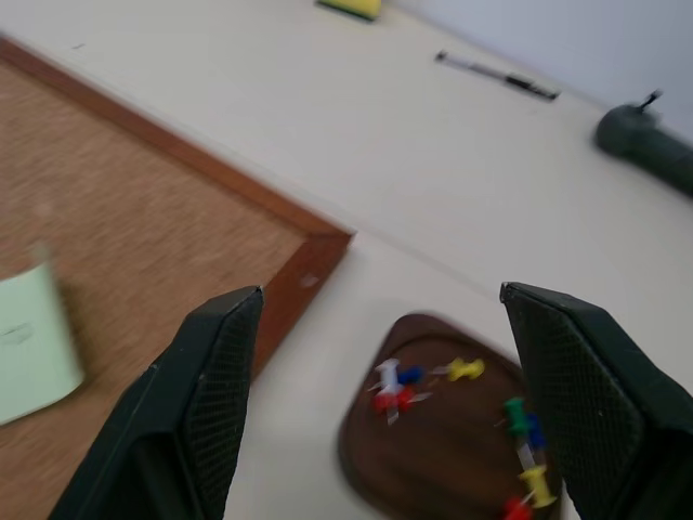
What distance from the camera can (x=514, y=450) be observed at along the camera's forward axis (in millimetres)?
171

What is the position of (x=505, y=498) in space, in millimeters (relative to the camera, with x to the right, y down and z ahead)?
(61, 89, 159)

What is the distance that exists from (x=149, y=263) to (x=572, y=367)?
0.523ft

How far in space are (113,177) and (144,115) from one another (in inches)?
2.64

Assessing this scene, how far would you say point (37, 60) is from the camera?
248 mm

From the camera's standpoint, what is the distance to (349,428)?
161 millimetres

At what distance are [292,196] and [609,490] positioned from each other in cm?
20.4

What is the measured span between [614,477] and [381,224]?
0.196 meters

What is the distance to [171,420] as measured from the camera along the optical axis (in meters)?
0.058

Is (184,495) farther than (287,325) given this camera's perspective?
No

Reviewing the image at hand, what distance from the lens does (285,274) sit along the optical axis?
7.59 inches

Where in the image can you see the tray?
(433, 433)

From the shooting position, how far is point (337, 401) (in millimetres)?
170

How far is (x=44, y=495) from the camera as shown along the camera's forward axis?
0.118m

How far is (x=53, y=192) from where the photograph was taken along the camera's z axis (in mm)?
187

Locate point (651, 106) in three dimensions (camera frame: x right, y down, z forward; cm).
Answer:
(36.6, -18.3, 49.9)

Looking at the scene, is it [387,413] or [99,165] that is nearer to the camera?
[387,413]

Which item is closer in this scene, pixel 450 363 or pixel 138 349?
pixel 138 349
